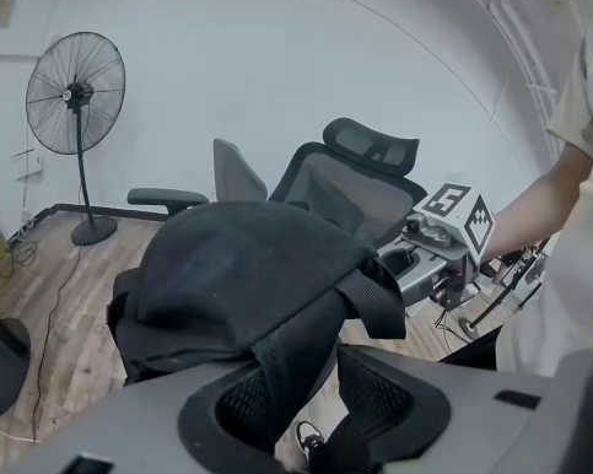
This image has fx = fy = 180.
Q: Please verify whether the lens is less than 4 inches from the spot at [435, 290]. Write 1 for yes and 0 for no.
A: 0
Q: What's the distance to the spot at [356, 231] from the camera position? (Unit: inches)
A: 21.4 inches
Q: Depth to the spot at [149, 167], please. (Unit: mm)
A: 1256 millimeters
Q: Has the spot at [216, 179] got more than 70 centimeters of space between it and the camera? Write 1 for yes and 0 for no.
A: 1
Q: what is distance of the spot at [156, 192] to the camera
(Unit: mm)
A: 478 millimeters
